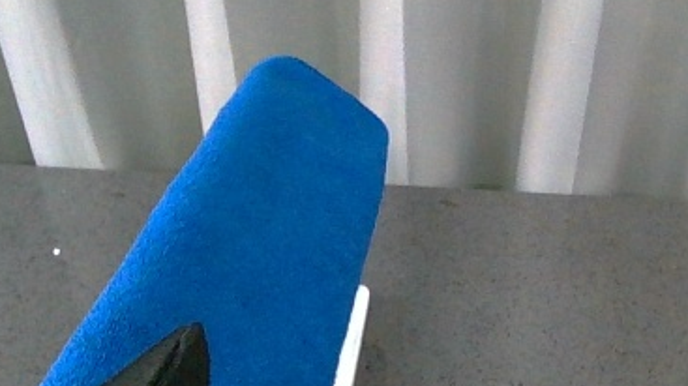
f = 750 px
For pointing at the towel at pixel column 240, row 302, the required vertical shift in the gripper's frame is down.
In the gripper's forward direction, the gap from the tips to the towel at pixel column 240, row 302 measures 0.170 m.
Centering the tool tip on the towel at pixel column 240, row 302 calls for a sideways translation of 0.089 m to the left.
